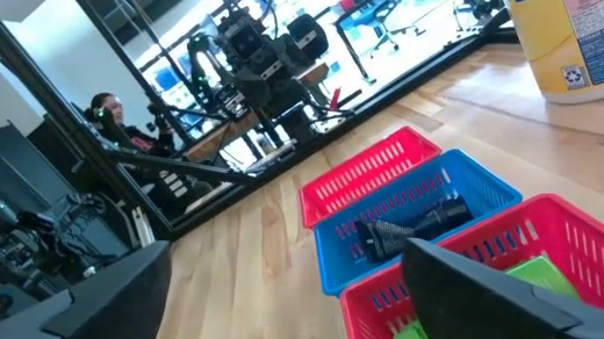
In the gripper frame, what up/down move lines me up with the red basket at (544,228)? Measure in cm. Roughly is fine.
It's 5cm down.
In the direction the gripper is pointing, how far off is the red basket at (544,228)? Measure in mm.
124mm.
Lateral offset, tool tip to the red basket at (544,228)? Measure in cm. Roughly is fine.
Probably 17cm right.
